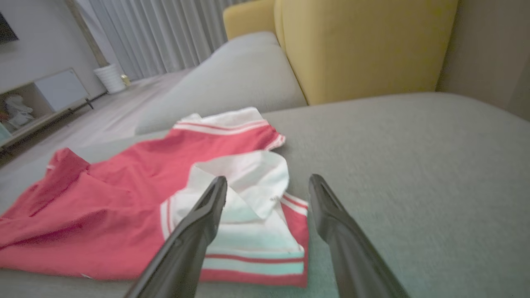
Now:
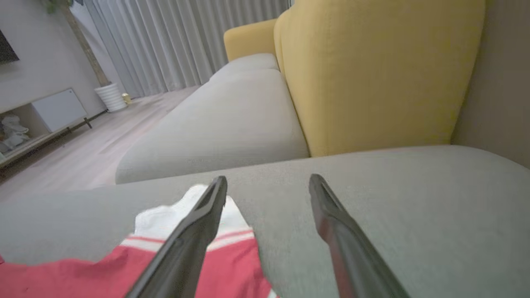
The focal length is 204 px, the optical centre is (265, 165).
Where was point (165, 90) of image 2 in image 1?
[164, 71]
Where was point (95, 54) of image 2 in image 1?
[93, 35]
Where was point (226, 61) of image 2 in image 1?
[225, 41]
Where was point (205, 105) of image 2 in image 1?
[212, 74]
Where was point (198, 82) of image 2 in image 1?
[197, 63]
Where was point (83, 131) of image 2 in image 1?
[85, 112]
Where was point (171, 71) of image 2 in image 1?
[169, 52]
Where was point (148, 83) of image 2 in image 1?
[146, 65]
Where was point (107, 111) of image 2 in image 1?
[106, 92]
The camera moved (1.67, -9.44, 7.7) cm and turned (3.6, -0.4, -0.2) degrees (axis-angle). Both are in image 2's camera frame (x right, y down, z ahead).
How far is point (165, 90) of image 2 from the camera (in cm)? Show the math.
Same point in image 1: (164, 71)
Lens distortion: small
Without the rotation = (164, 71) rotated by (-3.6, 0.4, 0.2) degrees = (169, 86)
Parallax in x = 169 - 165 = 4 px, too small to triangulate
Depth by eye ≈ 361.6 cm
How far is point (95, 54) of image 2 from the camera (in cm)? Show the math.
Same point in image 1: (93, 35)
Lens distortion: too large to triangulate
Depth by eye ≈ 299.0 cm
